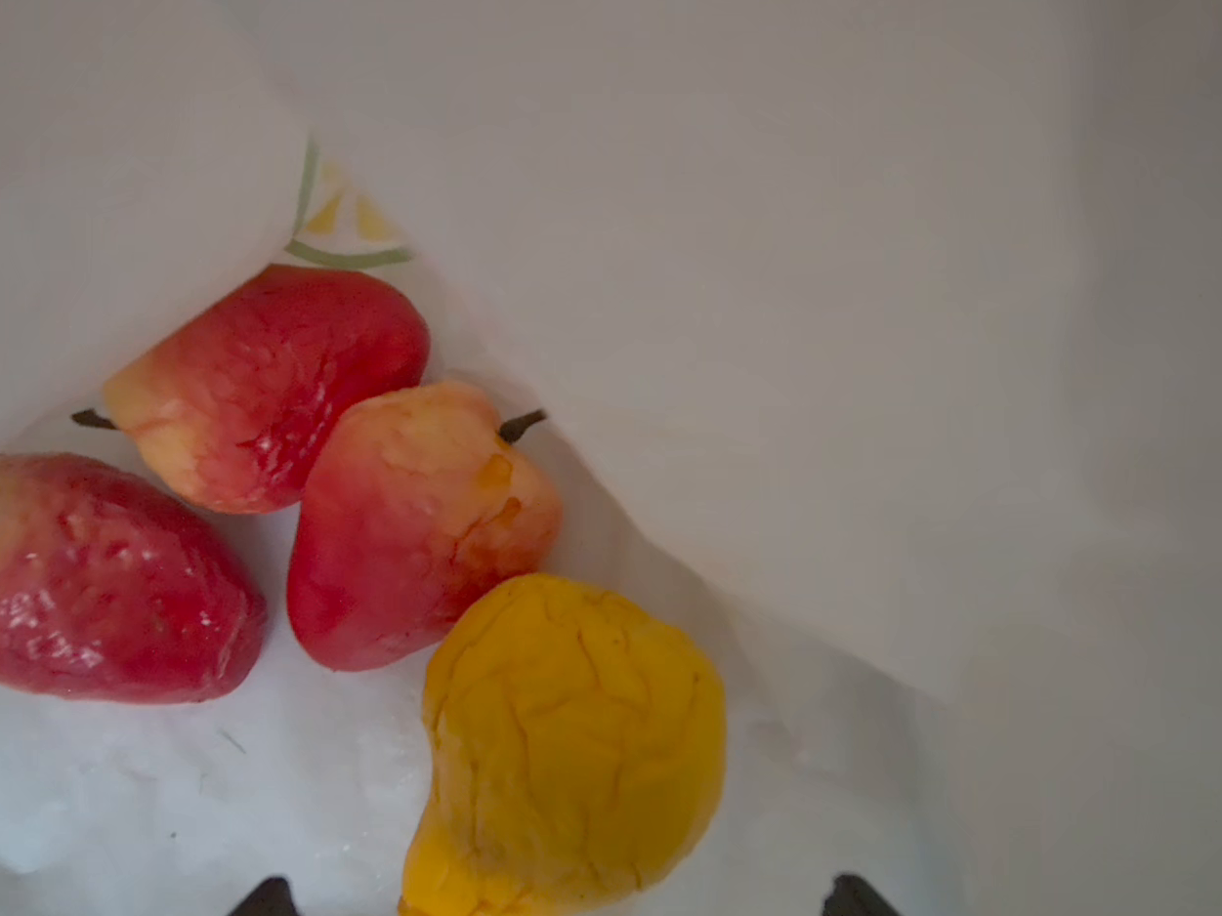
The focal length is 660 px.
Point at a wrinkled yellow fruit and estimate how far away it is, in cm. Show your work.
Position in the image: (569, 694)
Edge pixels: (434, 766), (718, 800)
Apparent span = sqrt((718 - 434)^2 + (800 - 766)^2) = 286 px
Physical span: about 5.4 cm
Distance = focal length * physical span / apparent span = 660 * 5.4 / 286 = 12.5 cm
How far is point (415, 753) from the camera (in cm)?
17.3
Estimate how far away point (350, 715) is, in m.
0.176
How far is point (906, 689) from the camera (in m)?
0.167
